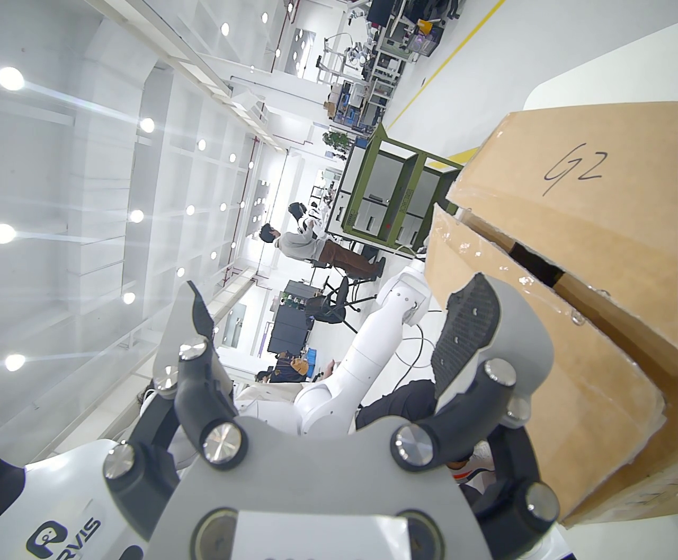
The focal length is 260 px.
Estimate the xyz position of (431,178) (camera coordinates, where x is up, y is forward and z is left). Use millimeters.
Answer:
(668, 1753, -763)

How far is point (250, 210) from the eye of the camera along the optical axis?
5.885 metres

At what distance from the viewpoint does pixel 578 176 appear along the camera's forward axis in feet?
0.553

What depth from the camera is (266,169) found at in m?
5.801

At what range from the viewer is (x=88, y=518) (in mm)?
231

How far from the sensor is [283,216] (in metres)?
5.852

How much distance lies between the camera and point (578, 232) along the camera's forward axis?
0.512 feet

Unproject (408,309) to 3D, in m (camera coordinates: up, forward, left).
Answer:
(-0.075, 0.512, -0.169)

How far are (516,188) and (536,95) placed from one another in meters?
0.404

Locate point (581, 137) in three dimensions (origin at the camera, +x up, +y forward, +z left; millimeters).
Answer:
(106, 175, -203)

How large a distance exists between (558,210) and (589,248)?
0.144 ft

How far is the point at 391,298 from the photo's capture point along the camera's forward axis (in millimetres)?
529

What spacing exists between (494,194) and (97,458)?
58.0cm

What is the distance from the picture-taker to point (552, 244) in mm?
173

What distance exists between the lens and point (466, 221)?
0.334 m
